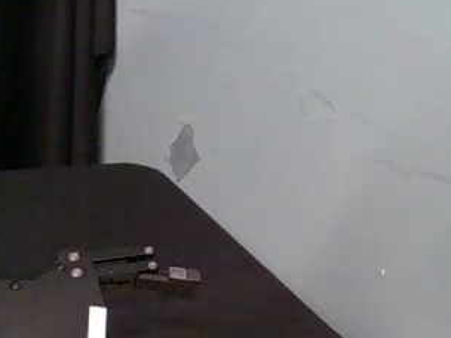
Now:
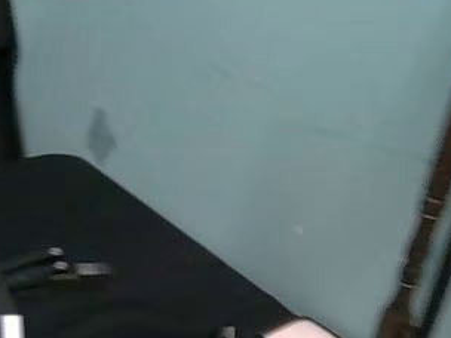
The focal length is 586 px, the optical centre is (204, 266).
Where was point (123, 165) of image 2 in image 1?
[203, 183]
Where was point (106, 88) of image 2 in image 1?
[198, 105]
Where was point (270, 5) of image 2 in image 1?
[390, 40]
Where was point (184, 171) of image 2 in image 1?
[267, 197]
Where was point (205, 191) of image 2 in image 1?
[286, 220]
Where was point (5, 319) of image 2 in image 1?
[91, 310]
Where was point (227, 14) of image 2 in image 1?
[341, 44]
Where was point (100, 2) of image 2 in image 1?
[207, 20]
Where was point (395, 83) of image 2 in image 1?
out of view
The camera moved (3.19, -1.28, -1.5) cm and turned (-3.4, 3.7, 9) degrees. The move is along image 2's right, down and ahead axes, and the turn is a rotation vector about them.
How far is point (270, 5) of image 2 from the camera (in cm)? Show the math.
Match in image 1: (390, 40)
Lens distortion: small
Without the rotation = (390, 40) rotated by (3.4, -3.7, -9) degrees = (313, -21)
Disparity in x = 313 - 270 = 43 px
Pixels from centre = 313 - 204 = 109 px
Depth = (focal length * move right - pixels from centre * move ahead) / disparity = (586 * 3.19 - 109 * (-1.5)) / 43 = (1869.34 - (-163.5)) / 43 = 2032.84 / 43 = 47.3 cm
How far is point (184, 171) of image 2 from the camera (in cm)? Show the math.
Match in image 1: (267, 197)
Lens distortion: small
Without the rotation = (267, 197) rotated by (3.4, -3.7, -9) degrees = (215, 156)
Disparity in x = 215 - 184 = 31 px
Pixels from centre = 215 - 204 = 11 px
Depth = (focal length * move right - pixels from centre * move ahead) / disparity = (586 * 3.19 - 11 * (-1.5)) / 31 = (1869.34 - (-16.5)) / 31 = 1885.84 / 31 = 60.8 cm
